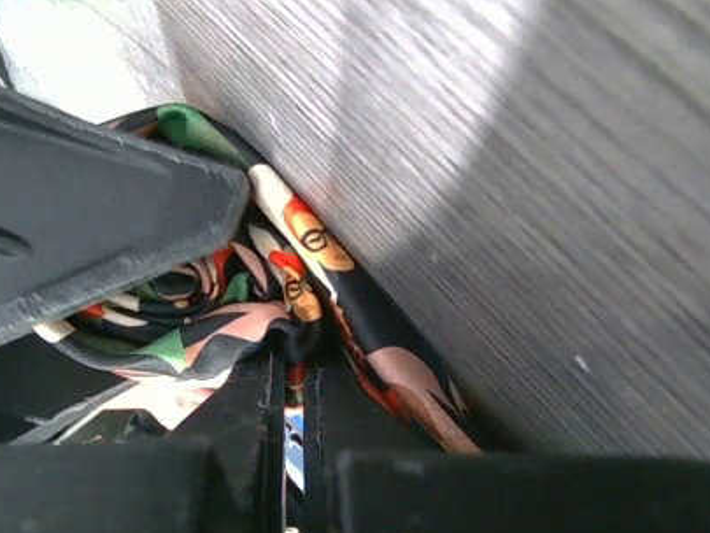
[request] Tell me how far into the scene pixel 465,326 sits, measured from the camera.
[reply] about 9.6 centimetres
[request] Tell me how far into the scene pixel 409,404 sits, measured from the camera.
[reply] about 10.7 centimetres
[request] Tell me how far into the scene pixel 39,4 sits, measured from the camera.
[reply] about 19.8 centimetres
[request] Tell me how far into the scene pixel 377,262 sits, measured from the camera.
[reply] about 10.7 centimetres
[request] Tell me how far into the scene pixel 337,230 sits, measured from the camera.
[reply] about 11.3 centimetres
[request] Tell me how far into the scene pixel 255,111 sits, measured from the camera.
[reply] about 10.7 centimetres
